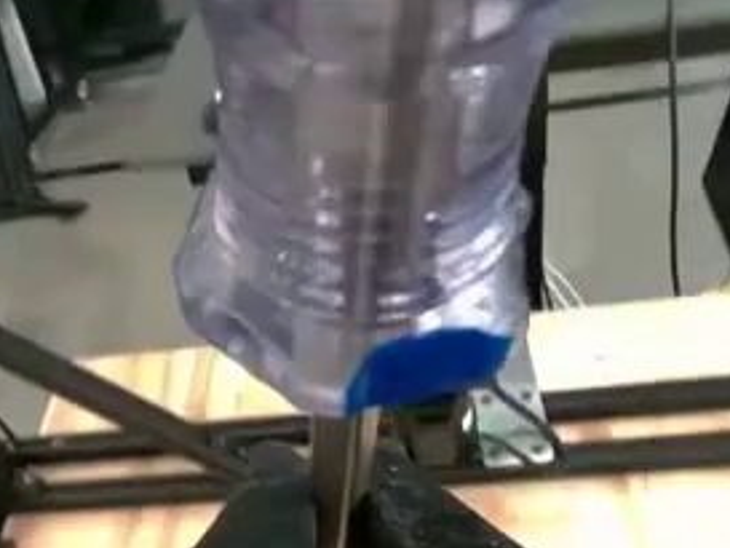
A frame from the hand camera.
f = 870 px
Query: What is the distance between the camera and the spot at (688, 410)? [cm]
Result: 68.7 centimeters
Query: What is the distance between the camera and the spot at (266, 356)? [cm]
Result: 8.2 centimeters
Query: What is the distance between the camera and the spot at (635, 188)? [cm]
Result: 233.3 centimeters
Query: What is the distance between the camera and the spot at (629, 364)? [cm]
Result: 73.8 centimeters
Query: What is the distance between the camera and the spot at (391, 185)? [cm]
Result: 7.4 centimeters
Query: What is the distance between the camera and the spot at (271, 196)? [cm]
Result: 7.6 centimeters
